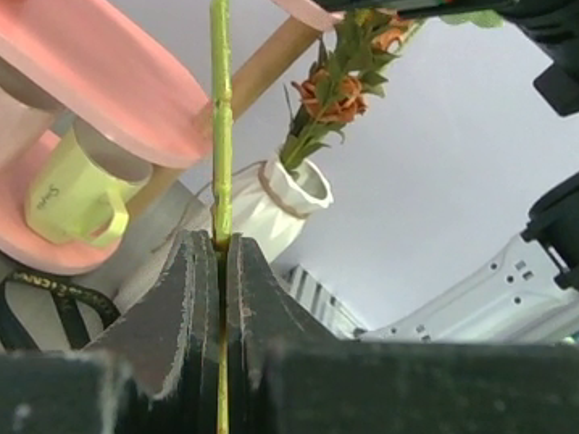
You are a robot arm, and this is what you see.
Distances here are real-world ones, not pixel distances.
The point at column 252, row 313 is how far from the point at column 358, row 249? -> 86.8 cm
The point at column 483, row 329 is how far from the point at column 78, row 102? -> 39.0 cm
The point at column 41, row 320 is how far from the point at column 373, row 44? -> 37.1 cm
